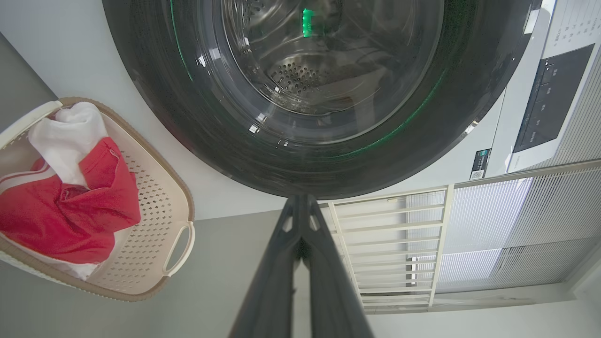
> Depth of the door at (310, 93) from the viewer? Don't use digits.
Thirty-eight centimetres
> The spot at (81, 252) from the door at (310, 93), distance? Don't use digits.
Thirty-nine centimetres
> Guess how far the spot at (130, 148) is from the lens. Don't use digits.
Forty centimetres
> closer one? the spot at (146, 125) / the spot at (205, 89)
The spot at (205, 89)
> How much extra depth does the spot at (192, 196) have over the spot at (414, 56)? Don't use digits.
Twenty-one centimetres
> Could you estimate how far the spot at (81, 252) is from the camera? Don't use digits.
Twenty-eight centimetres
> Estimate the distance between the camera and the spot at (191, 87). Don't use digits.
Thirty-two centimetres
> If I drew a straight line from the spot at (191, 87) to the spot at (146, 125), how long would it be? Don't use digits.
Fifteen centimetres
